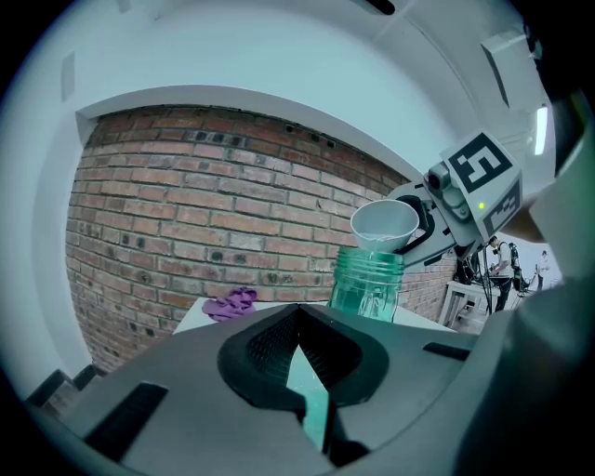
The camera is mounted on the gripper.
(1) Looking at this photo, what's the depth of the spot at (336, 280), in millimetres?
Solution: I'd say 121 millimetres.
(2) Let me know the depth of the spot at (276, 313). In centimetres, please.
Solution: I'd estimate 9.2 centimetres.
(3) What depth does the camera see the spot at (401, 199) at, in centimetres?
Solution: It's roughly 16.6 centimetres from the lens.
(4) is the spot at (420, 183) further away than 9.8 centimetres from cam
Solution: Yes.
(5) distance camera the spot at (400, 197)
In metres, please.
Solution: I'd say 0.168 metres.
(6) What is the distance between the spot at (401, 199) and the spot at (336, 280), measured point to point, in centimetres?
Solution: Just about 15.0 centimetres.
